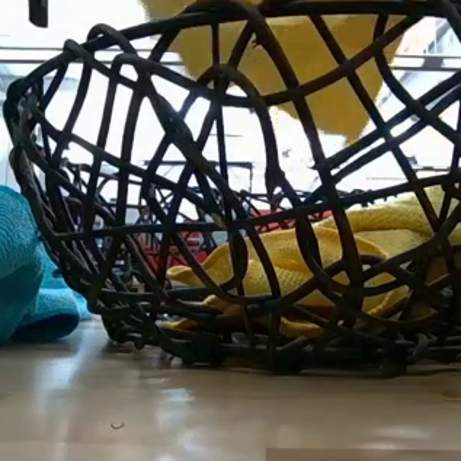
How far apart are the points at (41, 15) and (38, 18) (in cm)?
0.5
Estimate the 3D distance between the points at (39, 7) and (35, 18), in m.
0.014
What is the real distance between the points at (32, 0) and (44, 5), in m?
0.012
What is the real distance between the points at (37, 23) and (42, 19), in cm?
0.9
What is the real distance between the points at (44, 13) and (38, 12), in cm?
0.6
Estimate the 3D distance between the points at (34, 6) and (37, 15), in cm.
1.0
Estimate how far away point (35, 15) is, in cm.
52.4
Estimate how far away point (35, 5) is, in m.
0.515
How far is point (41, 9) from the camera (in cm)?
52.0
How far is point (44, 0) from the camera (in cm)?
51.3
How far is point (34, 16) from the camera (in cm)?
52.5
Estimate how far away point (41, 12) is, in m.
0.523
